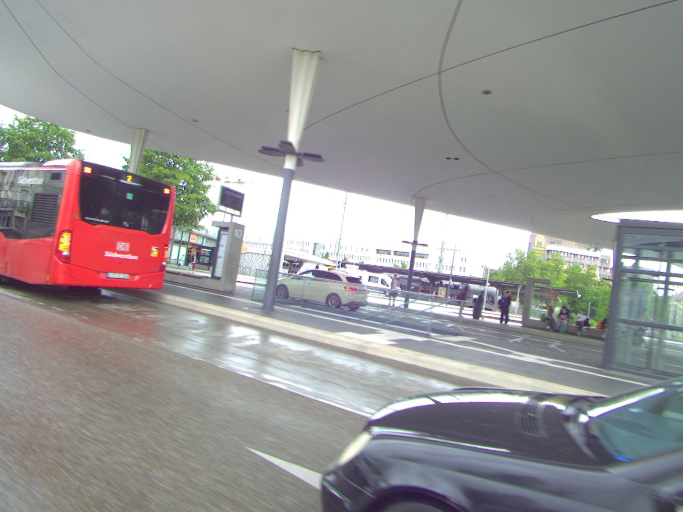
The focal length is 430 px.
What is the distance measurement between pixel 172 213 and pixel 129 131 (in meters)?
14.5

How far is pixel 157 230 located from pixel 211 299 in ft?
7.66

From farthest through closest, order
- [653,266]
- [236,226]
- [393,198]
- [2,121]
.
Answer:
1. [2,121]
2. [393,198]
3. [236,226]
4. [653,266]

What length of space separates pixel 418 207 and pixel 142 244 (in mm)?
18898

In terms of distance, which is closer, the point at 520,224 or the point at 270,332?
the point at 270,332

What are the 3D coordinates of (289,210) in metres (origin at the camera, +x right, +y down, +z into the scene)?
(-1.42, -1.20, 11.92)

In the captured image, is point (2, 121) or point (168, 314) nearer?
point (168, 314)

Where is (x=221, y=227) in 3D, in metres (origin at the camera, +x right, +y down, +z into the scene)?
(-4.45, -1.03, 16.22)

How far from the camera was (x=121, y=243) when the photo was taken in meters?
10.2

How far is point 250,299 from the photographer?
1465 centimetres

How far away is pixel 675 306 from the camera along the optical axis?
334 inches

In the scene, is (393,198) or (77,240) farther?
(393,198)

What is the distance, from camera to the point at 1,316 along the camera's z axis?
7317mm

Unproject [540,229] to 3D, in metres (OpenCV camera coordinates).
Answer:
(14.31, -1.83, 29.85)

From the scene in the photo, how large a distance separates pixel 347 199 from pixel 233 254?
126ft

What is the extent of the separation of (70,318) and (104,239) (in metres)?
2.59

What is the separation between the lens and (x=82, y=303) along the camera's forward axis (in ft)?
32.4

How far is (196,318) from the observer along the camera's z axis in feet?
34.0

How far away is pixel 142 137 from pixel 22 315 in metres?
16.7

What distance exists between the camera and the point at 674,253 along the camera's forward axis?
8.58m

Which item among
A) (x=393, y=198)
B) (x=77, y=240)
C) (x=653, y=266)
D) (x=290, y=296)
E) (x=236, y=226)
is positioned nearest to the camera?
(x=653, y=266)

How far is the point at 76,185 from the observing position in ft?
30.9

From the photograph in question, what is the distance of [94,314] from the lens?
8592 mm
